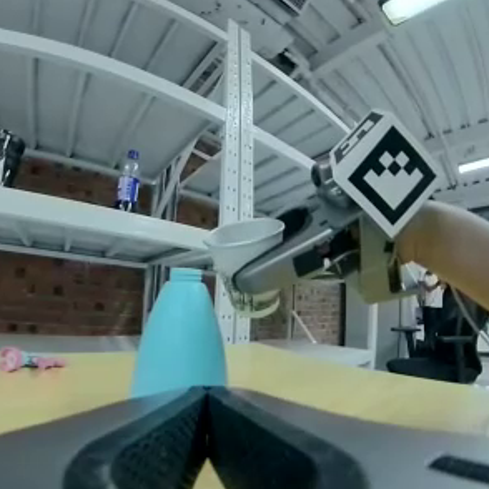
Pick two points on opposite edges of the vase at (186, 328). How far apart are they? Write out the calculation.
Physical size ≈ 6.1 cm
Edges: (141, 334), (218, 324)
Size in pixels = sqrt((218 - 141)^2 + (334 - 324)^2) = 78 px
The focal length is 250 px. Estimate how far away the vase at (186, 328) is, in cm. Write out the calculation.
Distance from the camera = focal length * physical size / size in pixels = 250 * 6.1 / 78 = 19.6 cm
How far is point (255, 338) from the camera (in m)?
1.595
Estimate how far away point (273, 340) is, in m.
1.630
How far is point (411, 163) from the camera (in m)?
0.143
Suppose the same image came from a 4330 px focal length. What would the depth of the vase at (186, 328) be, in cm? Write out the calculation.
Distance from the camera = focal length * physical size / size in pixels = 4330 * 6.1 / 78 = 338.6 cm
